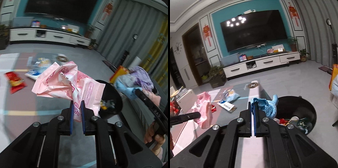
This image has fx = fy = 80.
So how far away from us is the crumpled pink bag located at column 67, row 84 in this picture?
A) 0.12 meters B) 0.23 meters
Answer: A)
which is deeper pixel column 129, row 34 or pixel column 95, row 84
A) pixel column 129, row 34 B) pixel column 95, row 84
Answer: A)
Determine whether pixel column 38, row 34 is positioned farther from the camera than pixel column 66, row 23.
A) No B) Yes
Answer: A)
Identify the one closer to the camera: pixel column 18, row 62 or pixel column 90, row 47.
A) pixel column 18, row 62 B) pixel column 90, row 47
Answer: A)
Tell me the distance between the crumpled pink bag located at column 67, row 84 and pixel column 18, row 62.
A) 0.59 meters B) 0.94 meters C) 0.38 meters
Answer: C)
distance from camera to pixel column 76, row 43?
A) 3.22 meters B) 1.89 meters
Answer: B)
